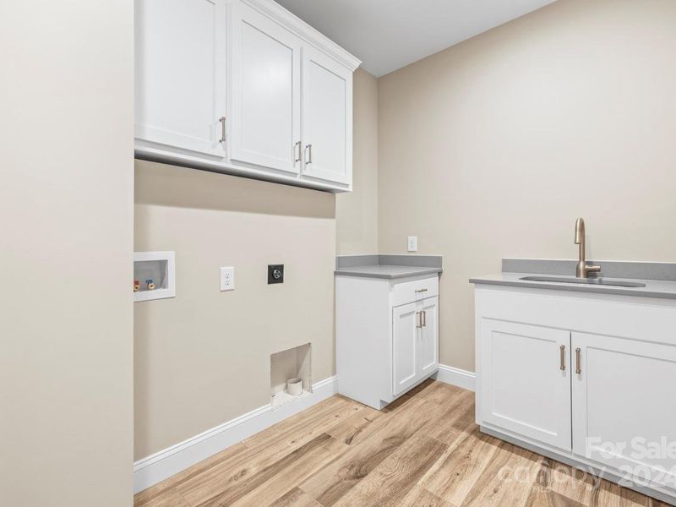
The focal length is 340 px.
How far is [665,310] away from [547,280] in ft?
1.99

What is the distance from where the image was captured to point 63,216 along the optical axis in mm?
1052

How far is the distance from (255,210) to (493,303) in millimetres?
1403

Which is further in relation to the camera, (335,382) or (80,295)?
(335,382)

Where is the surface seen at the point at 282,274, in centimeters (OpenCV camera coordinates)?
(-34, 13, 204)

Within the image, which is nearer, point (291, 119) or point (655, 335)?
point (655, 335)

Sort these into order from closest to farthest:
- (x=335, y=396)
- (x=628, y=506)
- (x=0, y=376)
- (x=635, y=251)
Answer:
(x=0, y=376) → (x=628, y=506) → (x=635, y=251) → (x=335, y=396)

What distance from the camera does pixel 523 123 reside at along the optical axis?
2.26 m

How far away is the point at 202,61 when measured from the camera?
4.90 ft

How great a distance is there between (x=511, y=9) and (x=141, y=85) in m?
2.25

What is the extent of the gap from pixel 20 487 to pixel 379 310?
1.71 m

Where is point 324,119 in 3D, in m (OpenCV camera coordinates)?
(-0.09, -0.84, 2.13)

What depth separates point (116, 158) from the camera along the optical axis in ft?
3.82

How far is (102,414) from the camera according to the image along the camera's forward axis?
3.73 ft

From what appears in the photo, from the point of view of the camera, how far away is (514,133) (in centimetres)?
229

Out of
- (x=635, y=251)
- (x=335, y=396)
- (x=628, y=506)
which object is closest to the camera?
(x=628, y=506)

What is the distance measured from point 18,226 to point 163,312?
669 mm

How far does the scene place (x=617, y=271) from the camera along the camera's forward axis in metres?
1.94

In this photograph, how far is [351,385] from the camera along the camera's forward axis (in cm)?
232

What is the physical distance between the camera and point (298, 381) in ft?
7.27

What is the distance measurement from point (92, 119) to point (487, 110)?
7.66 feet

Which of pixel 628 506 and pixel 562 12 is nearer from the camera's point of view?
pixel 628 506

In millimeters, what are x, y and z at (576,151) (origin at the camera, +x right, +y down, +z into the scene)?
(1422, -608, 2064)
